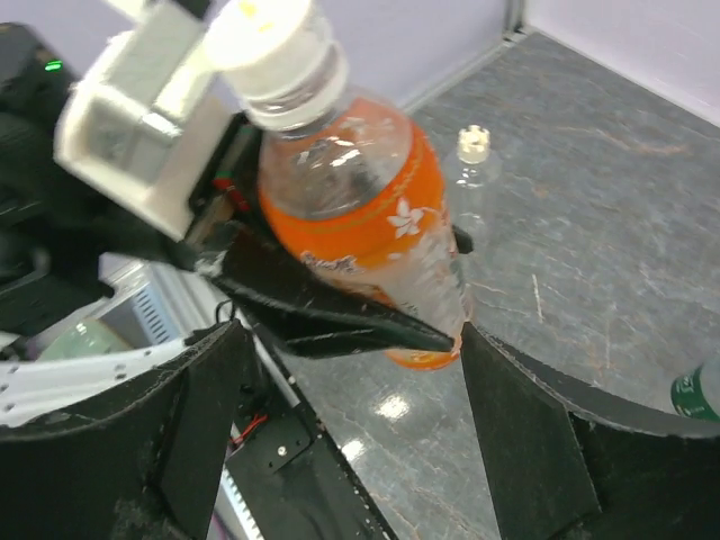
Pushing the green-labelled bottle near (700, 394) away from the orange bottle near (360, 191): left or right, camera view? right
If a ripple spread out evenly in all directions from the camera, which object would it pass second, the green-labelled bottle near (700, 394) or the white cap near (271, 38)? the green-labelled bottle
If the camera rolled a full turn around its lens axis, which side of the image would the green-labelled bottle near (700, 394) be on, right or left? right
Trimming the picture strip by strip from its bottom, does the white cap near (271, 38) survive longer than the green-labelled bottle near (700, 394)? yes
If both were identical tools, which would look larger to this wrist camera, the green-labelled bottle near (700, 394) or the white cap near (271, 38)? the white cap
